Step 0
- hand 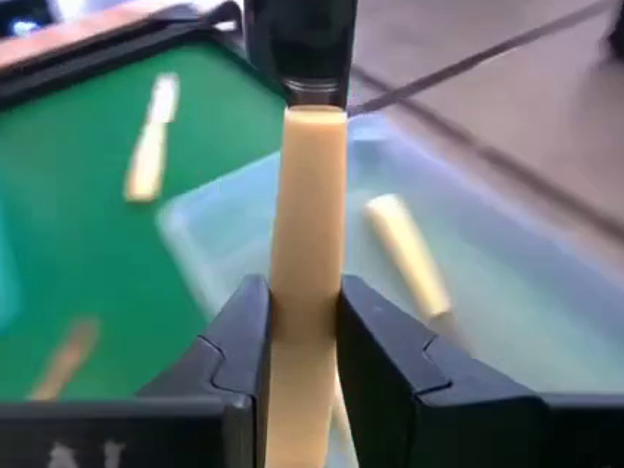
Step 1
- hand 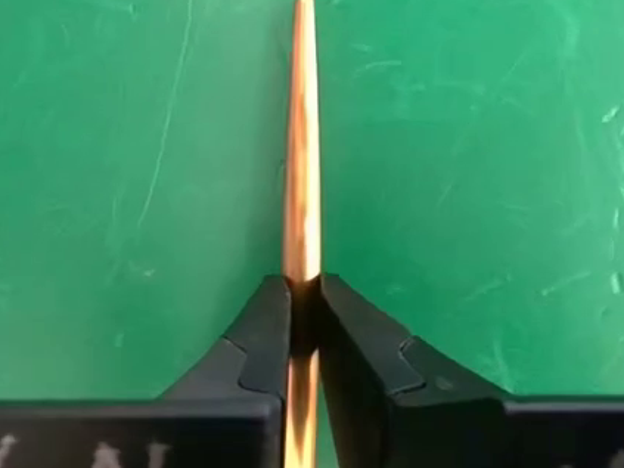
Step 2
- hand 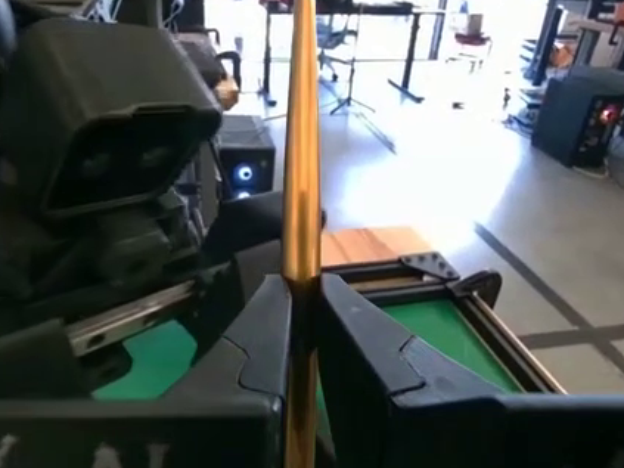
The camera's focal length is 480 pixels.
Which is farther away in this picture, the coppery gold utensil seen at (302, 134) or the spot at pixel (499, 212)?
spot at pixel (499, 212)
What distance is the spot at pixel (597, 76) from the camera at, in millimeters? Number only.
3517
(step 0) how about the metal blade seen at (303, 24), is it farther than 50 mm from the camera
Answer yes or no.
yes
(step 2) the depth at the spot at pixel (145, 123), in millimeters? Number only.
125
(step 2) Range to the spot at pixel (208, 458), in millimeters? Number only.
35
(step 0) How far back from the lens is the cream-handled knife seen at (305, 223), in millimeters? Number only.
96
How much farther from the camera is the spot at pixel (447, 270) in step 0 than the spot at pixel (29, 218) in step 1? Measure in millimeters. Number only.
250
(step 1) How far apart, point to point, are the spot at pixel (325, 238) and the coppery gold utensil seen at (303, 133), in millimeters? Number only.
23
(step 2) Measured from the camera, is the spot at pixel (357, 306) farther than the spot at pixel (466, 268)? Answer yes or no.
no
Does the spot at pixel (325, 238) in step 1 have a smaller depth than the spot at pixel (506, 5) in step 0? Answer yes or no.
yes
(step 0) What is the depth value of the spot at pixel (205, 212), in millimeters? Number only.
327
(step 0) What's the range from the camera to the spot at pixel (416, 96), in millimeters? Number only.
2130
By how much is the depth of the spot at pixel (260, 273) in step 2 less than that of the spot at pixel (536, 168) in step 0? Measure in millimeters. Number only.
1621
